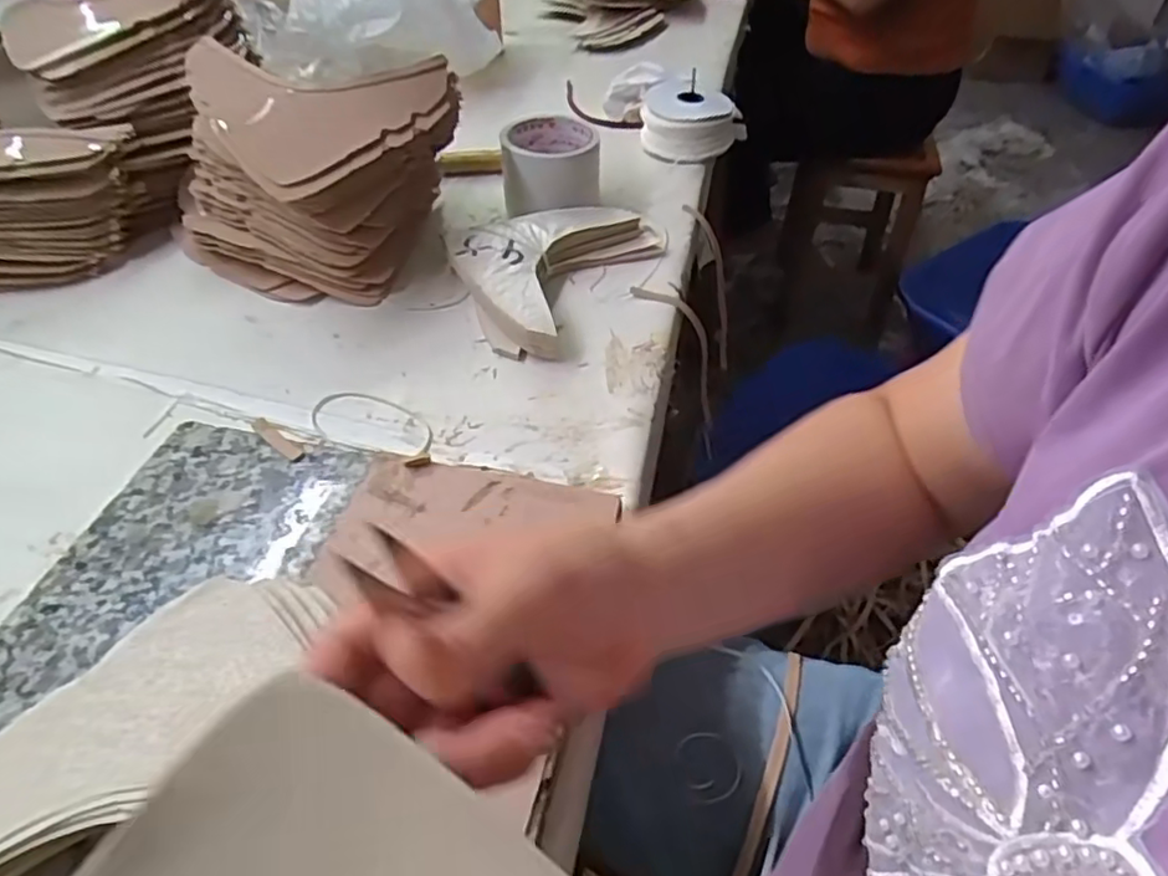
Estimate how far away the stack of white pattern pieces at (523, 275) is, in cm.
61.1
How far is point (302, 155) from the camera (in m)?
0.53
